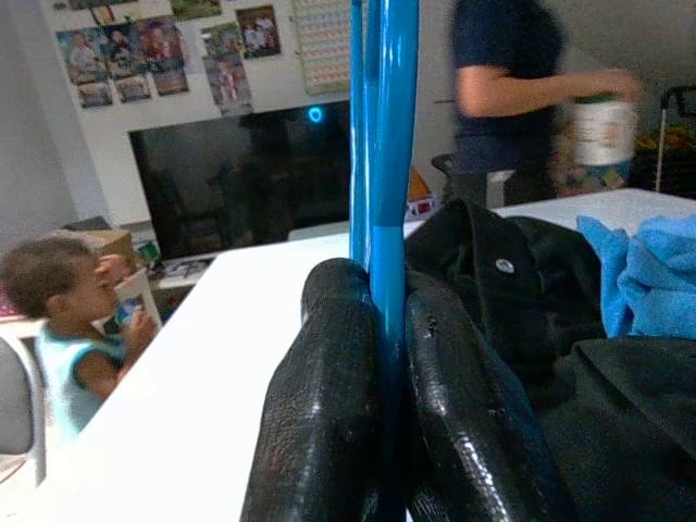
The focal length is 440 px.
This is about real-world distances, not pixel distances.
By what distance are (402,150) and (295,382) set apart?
0.137ft

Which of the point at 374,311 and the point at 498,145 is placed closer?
the point at 374,311

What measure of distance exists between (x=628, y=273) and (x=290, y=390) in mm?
228

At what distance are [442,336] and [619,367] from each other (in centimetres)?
16.8

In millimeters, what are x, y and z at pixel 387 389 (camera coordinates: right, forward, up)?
(6, 71, -21)

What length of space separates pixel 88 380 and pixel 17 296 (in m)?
0.207

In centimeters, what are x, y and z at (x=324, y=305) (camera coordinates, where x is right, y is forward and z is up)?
(-0.5, 7.4, -0.8)

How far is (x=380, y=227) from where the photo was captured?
7.8 cm

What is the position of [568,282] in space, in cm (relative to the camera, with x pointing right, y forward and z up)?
(12.8, 26.4, -1.4)

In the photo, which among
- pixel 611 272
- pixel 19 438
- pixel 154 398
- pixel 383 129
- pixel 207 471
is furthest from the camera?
pixel 19 438

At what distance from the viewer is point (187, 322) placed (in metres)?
0.596

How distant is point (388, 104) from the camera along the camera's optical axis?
0.075 meters

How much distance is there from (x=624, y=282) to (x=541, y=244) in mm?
57

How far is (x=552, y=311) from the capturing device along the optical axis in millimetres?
252

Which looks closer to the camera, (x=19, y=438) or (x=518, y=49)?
(x=19, y=438)

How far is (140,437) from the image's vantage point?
1.218 ft

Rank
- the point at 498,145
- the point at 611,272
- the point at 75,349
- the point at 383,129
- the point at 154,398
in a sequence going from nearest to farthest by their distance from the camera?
the point at 383,129
the point at 611,272
the point at 154,398
the point at 75,349
the point at 498,145

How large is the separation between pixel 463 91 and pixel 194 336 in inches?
31.45

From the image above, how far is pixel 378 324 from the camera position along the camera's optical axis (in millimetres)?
75

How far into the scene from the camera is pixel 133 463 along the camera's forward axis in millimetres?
341

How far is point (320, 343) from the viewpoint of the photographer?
0.065 m

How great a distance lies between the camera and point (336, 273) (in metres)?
0.083
